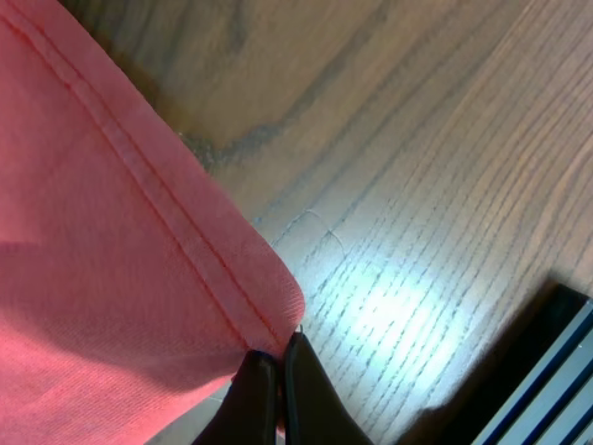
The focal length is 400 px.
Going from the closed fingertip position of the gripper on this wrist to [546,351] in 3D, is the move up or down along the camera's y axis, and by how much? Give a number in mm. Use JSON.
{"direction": "down", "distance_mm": 32}

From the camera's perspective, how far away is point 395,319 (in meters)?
0.214

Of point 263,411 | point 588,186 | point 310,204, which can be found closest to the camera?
point 263,411

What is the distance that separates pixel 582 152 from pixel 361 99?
0.121 meters

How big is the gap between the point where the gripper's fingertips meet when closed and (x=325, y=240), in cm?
10.9

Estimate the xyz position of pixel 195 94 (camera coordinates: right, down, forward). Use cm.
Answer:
(-4.5, -5.7, 17.5)

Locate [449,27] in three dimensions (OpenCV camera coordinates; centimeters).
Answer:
(7.0, -9.0, 18.7)

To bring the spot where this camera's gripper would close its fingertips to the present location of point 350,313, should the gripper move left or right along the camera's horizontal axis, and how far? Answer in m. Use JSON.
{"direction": "right", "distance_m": 0.032}

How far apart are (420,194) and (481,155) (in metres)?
0.036

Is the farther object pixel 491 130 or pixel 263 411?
pixel 491 130

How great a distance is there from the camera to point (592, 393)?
0.218 m

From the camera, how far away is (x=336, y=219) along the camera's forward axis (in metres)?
0.198

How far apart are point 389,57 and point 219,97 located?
0.263ft

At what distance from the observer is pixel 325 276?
7.99 inches

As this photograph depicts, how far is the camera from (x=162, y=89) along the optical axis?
17.3 centimetres

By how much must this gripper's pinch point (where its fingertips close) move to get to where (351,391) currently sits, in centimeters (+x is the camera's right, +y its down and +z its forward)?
(3.4, 5.7, 12.4)

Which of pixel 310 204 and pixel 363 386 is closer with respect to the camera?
pixel 310 204

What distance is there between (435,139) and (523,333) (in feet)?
0.400

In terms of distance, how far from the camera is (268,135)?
0.605 ft

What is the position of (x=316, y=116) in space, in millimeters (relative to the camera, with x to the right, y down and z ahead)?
(9, -49, 186)

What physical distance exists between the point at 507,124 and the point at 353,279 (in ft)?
0.354

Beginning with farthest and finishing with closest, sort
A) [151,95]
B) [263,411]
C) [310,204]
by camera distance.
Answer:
1. [310,204]
2. [151,95]
3. [263,411]

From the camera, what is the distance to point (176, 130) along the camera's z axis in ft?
0.582

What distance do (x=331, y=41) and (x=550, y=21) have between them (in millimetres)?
106

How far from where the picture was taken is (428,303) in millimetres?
215

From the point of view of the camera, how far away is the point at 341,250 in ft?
0.661

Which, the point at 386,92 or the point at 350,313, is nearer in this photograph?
the point at 386,92
